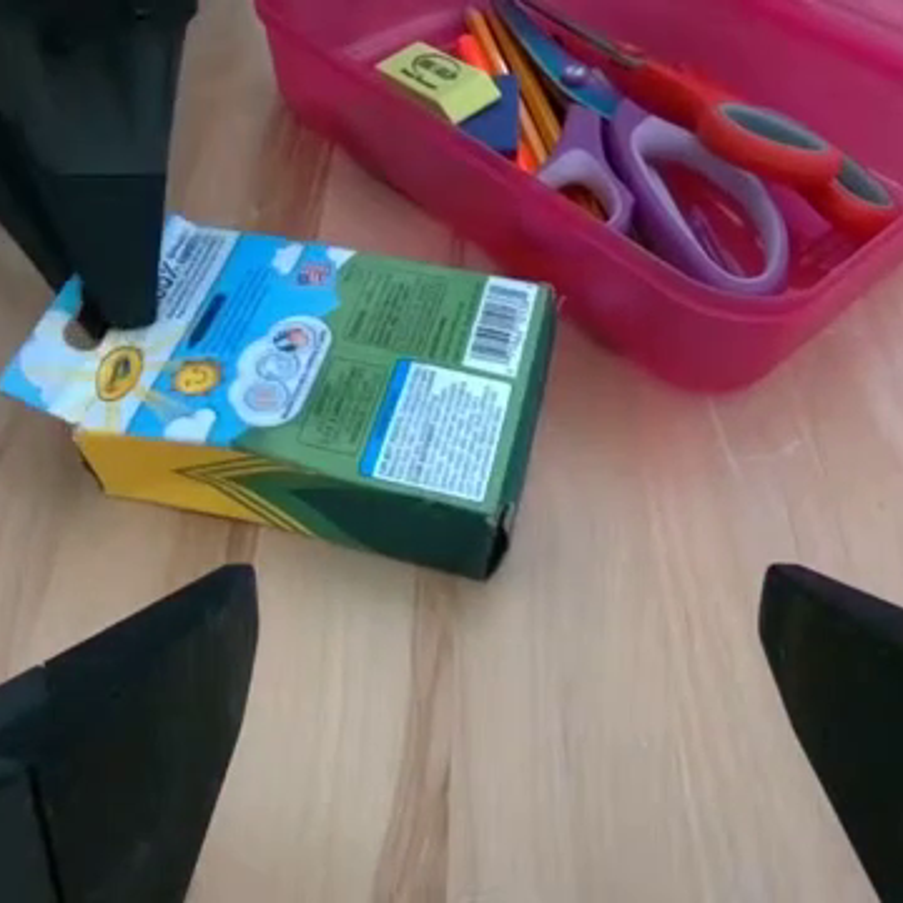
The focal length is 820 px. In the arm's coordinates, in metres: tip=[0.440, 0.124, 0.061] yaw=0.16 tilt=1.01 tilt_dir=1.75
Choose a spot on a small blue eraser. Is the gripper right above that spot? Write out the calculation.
Small blue eraser: at (502, 126)
Spot straight below the gripper: (488, 750)
Error right in the image ≈ 0.012 m
Error up in the image ≈ 0.192 m
Image right, in the arm's axes = (cos(yaw), sin(yaw)) = (cos(0.16), sin(0.16)) = (0.987, 0.159)
Image up, in the arm's axes = (-sin(yaw), cos(yaw)) = (-0.159, 0.987)
Move = error right * image right + error up * image up = 0.012 * (0.987, 0.159) + 0.192 * (-0.159, 0.987) = (-0.019, 0.191) m
Goal = tip + move = (0.440, 0.124) + (-0.019, 0.191) = (0.421, 0.315) m
Distance to move = sqrt((-0.019)^2 + 0.191^2) = 0.192 m
Lined up (within 0.02 m)? 0.192 >= 0.02, so no
